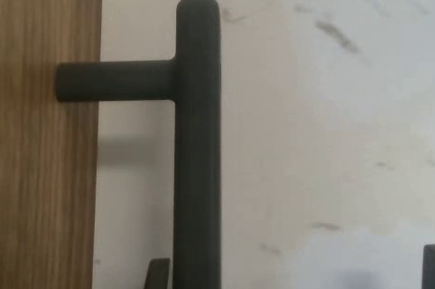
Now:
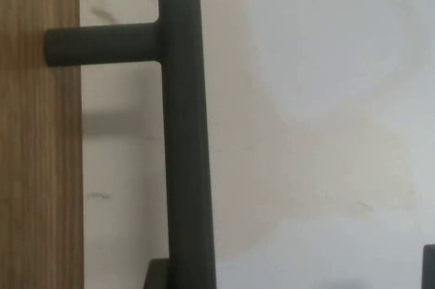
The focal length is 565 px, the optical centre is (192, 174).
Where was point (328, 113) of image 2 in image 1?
out of view
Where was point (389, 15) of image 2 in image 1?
out of view
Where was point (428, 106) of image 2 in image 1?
out of view
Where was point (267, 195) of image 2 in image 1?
out of view
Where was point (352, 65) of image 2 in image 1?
out of view
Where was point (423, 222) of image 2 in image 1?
out of view
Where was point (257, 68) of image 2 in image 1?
out of view
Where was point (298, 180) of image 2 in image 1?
out of view
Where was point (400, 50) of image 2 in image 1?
out of view
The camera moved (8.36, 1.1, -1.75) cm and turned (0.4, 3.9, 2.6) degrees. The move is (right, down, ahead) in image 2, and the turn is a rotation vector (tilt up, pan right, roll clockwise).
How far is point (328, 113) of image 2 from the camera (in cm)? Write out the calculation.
Same point in image 1: out of view, so can't triangulate
Depth by eye: about 26.0 cm
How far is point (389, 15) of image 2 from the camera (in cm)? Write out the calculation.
Same point in image 1: out of view, so can't triangulate
Depth by eye: about 26.7 cm
